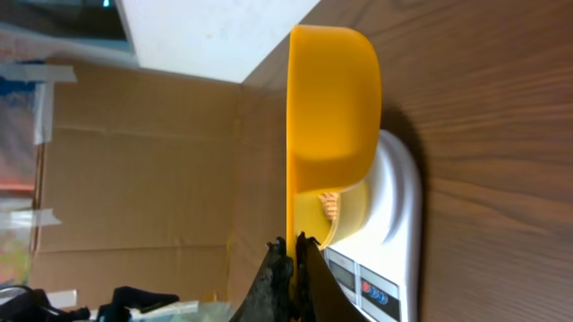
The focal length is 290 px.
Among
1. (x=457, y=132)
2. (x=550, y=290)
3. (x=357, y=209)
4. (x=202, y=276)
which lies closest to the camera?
(x=550, y=290)

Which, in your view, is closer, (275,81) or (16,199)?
(275,81)

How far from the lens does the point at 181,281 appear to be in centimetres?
102.7

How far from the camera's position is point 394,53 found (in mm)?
343

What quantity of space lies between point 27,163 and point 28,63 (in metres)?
0.300

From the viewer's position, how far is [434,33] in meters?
0.292

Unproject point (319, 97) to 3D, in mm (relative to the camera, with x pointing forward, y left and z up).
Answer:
(94, -12, 20)

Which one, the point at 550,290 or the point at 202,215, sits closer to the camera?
the point at 550,290

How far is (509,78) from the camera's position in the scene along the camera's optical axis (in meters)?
0.224

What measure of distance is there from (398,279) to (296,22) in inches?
20.99

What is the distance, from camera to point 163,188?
1001mm

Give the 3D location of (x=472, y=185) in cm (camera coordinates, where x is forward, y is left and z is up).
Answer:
(24.6, -16.1, -2.2)

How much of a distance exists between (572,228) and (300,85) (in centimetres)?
21.2

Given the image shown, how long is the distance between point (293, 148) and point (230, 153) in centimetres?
101.2

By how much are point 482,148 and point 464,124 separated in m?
0.028

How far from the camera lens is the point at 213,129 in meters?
1.064

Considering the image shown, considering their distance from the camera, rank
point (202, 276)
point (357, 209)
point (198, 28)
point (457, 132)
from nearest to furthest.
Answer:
point (457, 132), point (357, 209), point (198, 28), point (202, 276)

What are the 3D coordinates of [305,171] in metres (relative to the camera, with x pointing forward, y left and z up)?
(0.096, -0.007, -0.004)

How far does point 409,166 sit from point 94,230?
99.5 cm

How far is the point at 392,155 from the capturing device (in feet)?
0.960

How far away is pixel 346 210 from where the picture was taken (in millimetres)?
291

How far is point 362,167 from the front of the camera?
0.335ft
